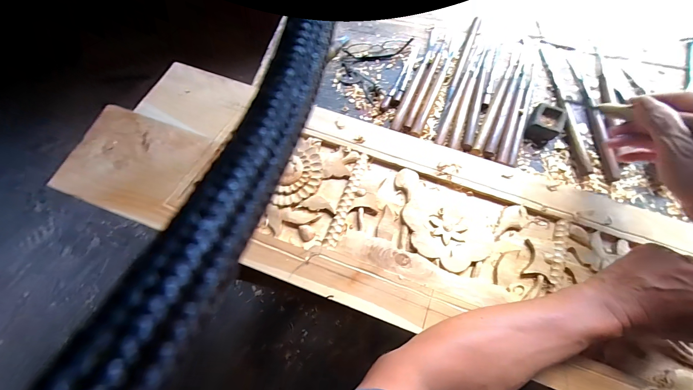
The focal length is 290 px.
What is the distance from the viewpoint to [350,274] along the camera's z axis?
0.373 metres

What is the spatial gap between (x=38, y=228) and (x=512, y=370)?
1327mm

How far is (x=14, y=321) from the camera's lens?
34.12 inches

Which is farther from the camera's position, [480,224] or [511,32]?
[511,32]

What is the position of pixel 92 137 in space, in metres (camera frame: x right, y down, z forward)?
(-0.386, -0.087, 0.446)

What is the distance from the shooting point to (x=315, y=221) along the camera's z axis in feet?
1.318

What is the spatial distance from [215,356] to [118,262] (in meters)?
0.428

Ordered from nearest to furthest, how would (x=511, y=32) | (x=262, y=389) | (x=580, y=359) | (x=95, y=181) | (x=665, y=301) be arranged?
1. (x=665, y=301)
2. (x=580, y=359)
3. (x=95, y=181)
4. (x=511, y=32)
5. (x=262, y=389)

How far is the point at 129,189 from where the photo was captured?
1.370 ft

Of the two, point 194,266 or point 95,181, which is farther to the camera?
point 194,266

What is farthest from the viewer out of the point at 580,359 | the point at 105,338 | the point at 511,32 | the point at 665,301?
the point at 105,338

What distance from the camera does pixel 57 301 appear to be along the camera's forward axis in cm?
88.9

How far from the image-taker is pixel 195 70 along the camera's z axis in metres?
0.486

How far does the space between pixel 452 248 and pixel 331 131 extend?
9.42 inches

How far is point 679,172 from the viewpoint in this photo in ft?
0.961

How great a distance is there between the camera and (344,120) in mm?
444

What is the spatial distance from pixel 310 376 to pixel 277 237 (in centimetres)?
62.5

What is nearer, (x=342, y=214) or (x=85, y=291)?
(x=342, y=214)

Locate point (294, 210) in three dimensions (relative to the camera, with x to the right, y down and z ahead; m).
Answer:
(-0.072, 0.021, 0.406)

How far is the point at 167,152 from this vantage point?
43.0 centimetres

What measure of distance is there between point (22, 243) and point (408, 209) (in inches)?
48.49

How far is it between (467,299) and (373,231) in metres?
0.140

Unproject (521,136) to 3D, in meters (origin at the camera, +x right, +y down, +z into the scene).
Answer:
(0.288, -0.096, 0.483)
